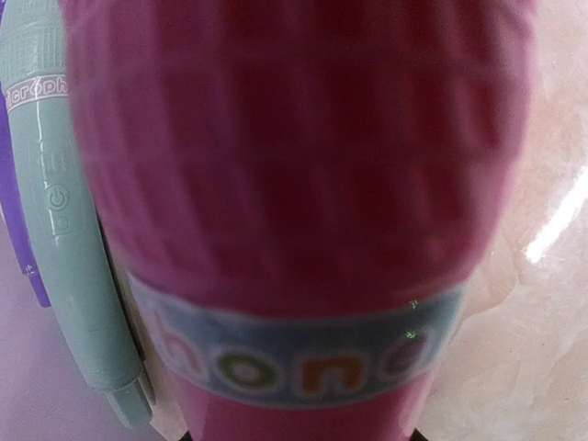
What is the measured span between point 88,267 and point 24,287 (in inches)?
7.88

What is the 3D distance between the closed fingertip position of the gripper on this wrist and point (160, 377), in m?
0.09

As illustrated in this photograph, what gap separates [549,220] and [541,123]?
24mm

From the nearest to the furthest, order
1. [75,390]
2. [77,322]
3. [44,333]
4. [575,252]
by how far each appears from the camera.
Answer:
[575,252]
[77,322]
[75,390]
[44,333]

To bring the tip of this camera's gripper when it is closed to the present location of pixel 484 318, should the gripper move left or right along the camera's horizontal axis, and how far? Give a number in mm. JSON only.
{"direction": "right", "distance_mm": 51}

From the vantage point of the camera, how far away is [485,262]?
0.239ft

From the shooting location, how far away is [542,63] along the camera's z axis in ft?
0.18

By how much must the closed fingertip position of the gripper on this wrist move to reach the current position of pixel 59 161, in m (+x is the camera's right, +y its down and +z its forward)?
(-0.093, -0.074, 0.008)

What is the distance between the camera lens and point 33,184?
0.10m

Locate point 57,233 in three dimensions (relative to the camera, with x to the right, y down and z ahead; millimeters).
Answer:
(-95, 5, 106)

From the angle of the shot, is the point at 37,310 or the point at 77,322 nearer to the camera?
the point at 77,322

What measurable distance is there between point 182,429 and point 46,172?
150 mm

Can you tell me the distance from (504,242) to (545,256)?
13 millimetres

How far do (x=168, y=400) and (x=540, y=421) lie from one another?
0.17 meters

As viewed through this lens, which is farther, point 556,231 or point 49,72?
point 49,72

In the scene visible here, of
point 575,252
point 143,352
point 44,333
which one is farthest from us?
point 44,333

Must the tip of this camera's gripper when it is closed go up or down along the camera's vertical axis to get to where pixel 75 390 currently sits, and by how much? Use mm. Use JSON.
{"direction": "down", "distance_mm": 76}

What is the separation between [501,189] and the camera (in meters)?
0.07

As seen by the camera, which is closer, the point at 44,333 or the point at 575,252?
the point at 575,252

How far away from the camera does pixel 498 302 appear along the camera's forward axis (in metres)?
0.07

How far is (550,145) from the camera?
0.06 m

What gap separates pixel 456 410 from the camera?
84 millimetres

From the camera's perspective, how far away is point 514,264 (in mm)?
70

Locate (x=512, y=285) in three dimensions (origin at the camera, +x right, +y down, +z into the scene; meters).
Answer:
(0.057, 0.017, 0.071)

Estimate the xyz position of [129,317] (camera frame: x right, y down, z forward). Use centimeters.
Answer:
(-7.9, 4.6, 13.7)

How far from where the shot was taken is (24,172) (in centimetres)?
9.8
